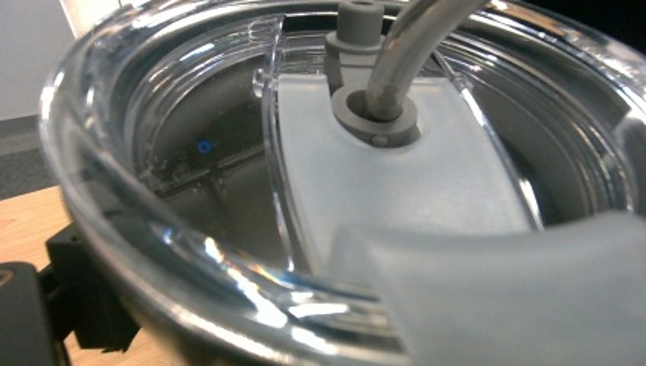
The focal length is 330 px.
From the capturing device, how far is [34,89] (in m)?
1.370

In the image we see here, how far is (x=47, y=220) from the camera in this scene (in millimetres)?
351

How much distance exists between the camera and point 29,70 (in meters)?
1.332

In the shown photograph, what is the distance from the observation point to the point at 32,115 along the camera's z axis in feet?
4.643

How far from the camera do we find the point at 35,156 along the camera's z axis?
132.1 centimetres

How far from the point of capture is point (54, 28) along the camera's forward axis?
1.309 meters
